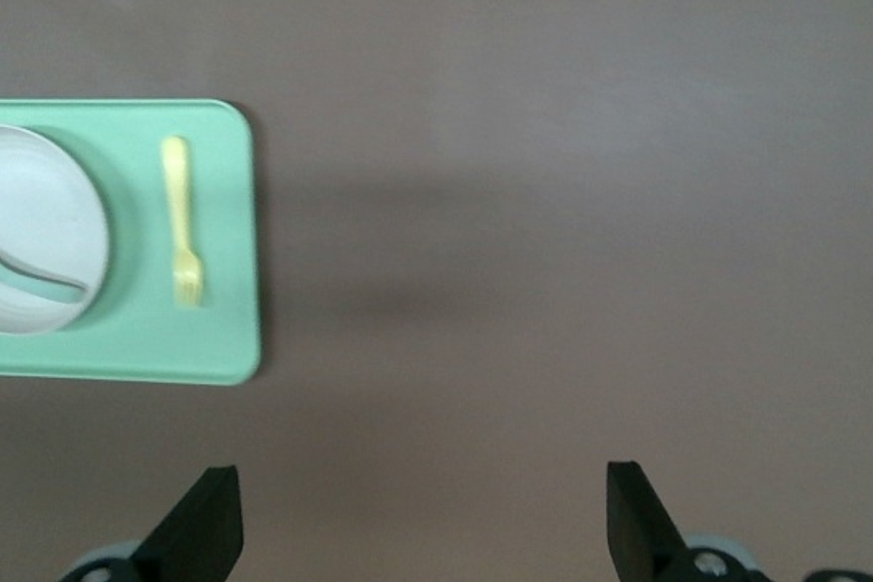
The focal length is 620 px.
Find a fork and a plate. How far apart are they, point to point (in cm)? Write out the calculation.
Fork: at (184, 219), depth ≈ 57.5 cm
Plate: at (28, 203), depth ≈ 58.9 cm
Offset across the image ≈ 15.8 cm
Depth offset = 58.9 - 57.5 = 1.4 cm
Total distance = sqrt(offset across the image^2 + depth offset^2) = sqrt(15.8^2 + 1.4^2) = 15.9 cm
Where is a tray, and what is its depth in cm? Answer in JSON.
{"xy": [190, 356], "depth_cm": 59.8}
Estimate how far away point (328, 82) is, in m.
0.547
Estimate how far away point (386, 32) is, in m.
0.536
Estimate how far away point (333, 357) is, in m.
0.586
